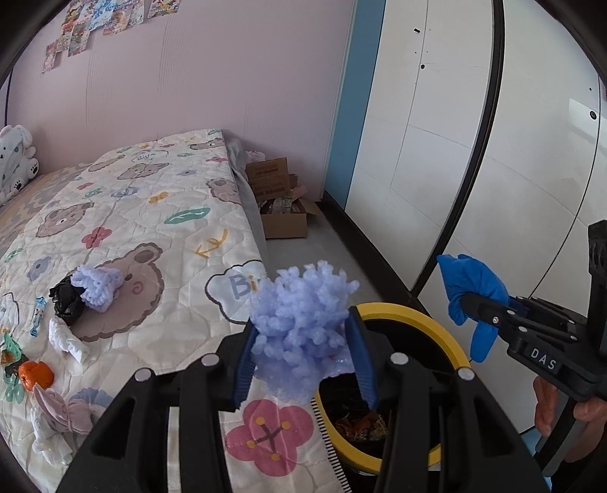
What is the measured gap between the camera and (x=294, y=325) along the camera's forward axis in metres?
0.094

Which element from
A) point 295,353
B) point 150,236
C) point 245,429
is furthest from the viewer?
point 150,236

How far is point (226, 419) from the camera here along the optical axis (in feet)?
0.585

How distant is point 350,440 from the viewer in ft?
1.149

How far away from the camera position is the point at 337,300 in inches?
4.13

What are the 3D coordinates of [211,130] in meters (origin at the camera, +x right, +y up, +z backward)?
(-0.589, 0.814, -1.242)

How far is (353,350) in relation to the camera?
3.62 inches

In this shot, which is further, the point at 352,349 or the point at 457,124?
the point at 457,124

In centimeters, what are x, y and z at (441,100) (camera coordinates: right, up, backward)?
(51.9, 59.4, -61.2)

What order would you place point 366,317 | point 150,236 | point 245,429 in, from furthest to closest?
point 150,236
point 366,317
point 245,429

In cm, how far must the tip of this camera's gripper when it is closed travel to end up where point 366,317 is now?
26.0

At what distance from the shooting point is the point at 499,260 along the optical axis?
0.523 metres

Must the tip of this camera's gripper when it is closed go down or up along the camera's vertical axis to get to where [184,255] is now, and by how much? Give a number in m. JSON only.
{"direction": "up", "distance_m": 0.039}

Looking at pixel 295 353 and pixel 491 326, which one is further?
pixel 491 326

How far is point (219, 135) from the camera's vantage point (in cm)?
118.2

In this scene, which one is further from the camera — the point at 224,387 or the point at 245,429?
the point at 245,429

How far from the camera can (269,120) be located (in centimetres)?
134.4

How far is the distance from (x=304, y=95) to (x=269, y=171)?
0.603m

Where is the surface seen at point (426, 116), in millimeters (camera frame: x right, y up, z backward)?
(491, 562, -706)

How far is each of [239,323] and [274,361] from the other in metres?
0.208

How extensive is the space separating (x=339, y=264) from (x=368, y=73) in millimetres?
1163

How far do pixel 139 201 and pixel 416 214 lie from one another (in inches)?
38.75

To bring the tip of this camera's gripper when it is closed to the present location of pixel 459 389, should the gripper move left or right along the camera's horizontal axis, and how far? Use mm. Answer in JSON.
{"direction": "right", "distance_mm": 50}

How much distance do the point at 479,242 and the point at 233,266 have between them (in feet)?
2.370

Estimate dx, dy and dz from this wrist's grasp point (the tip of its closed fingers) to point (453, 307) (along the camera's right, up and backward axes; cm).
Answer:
(13.1, -0.8, -4.0)

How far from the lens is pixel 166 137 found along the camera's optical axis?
1.171 meters

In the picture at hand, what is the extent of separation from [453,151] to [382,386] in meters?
0.868
